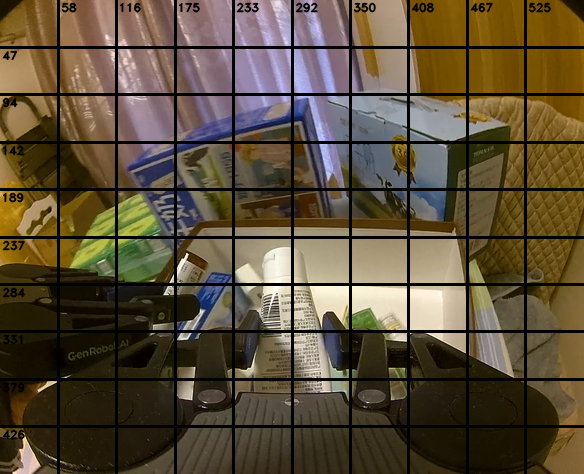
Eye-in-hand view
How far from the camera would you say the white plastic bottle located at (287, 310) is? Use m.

0.138

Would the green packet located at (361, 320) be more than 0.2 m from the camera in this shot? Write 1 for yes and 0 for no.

1

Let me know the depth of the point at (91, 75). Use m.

0.989

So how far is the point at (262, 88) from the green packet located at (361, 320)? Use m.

1.183

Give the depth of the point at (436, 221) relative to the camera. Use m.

0.261

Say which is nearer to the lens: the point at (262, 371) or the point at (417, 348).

point at (417, 348)

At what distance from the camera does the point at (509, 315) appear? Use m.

0.407

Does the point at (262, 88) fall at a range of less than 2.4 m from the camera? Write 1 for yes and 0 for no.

1

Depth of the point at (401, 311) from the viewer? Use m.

0.329

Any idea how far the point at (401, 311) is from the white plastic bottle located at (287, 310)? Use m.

0.244

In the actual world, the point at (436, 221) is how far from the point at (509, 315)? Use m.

0.355

